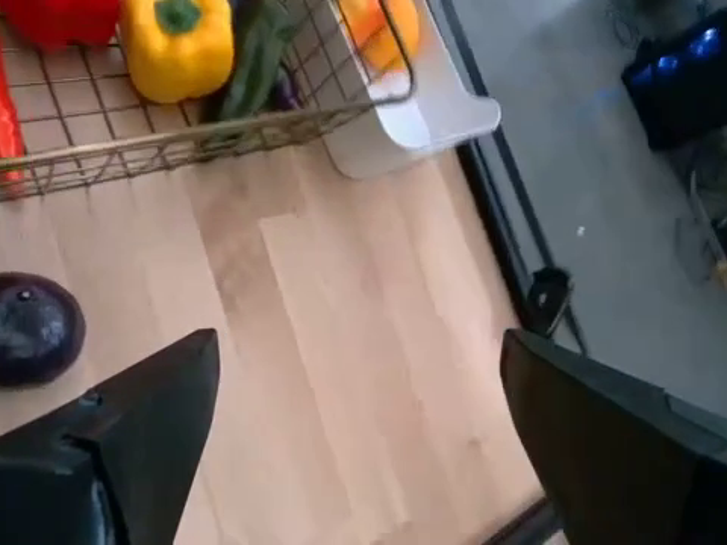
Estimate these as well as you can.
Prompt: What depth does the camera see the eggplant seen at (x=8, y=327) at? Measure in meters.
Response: 0.230

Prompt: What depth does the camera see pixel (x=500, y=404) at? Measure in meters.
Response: 0.465

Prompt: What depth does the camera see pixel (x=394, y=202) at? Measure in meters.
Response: 0.460

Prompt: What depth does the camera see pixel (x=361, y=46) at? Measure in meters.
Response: 0.414

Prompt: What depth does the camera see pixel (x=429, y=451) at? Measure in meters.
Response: 0.410

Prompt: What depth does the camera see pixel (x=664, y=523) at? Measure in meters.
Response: 0.070

